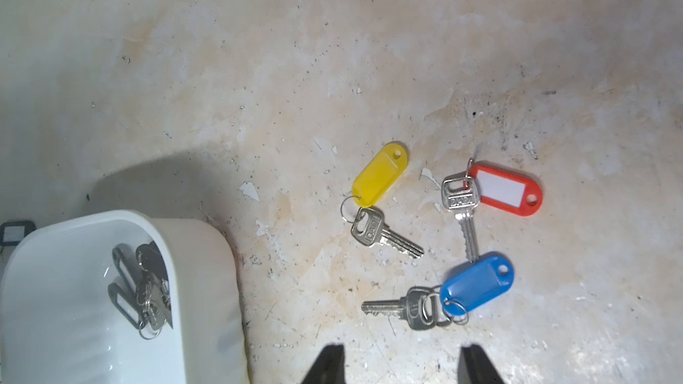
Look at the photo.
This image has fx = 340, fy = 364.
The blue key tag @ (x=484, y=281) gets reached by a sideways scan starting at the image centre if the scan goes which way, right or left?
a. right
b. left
a
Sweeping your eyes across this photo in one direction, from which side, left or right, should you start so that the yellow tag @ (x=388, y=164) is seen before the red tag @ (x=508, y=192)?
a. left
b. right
a
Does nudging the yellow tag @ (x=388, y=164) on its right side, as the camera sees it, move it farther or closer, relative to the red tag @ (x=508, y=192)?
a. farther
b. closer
a
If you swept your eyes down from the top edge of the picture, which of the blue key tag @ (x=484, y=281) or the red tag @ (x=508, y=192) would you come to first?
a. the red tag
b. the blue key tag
a
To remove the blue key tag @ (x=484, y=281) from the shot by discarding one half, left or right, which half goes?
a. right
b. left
a
